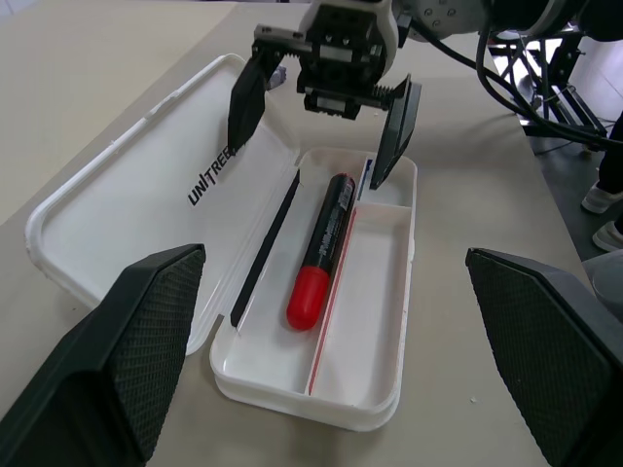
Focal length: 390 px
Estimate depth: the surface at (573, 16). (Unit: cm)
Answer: 24.7 cm
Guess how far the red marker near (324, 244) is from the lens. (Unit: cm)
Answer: 23.3 cm
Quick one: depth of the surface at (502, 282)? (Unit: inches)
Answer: 3.3 in
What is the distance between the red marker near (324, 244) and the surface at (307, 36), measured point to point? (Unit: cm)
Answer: 11.9 cm
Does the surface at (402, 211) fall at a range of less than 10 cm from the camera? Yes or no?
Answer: No
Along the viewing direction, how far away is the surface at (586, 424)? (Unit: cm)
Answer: 6.0 cm
